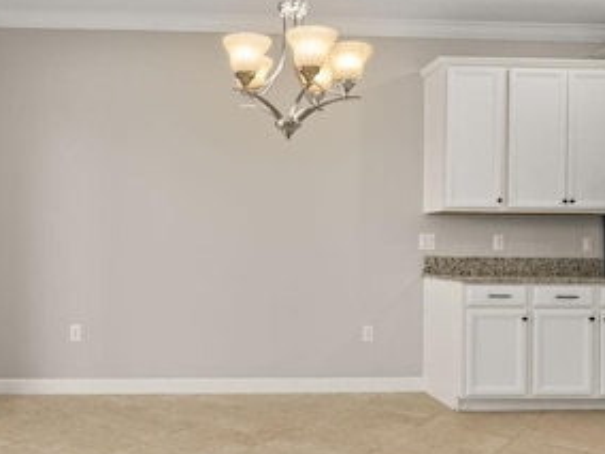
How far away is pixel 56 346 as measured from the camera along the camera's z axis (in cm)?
393

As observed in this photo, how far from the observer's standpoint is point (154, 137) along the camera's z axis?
4153 mm

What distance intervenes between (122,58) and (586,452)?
387 cm

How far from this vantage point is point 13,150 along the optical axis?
394 centimetres

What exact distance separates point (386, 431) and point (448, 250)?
161 centimetres

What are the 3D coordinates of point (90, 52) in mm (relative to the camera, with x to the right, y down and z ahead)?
(-1584, -1289, 4088)

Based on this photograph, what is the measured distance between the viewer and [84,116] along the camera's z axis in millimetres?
4056

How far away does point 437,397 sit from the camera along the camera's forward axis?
4.31m

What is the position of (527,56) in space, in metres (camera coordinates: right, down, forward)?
(1.66, -1.29, 4.78)

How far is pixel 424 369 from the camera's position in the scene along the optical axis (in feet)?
14.7

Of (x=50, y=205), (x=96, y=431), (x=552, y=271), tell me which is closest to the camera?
(x=96, y=431)

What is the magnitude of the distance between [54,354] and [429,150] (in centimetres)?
318

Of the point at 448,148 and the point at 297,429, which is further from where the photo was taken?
the point at 448,148

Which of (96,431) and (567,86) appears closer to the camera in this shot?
(96,431)

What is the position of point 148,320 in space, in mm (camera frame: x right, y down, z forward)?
(-1160, 697, 4082)

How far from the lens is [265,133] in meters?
4.33

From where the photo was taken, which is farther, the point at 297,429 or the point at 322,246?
the point at 322,246

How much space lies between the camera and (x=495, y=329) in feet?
13.3

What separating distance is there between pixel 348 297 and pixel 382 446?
1.37 metres

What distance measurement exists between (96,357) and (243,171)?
5.76ft

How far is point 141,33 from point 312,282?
225cm

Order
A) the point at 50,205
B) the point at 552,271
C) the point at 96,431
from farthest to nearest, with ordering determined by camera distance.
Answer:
the point at 552,271
the point at 50,205
the point at 96,431

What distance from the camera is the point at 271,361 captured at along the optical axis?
14.0 feet
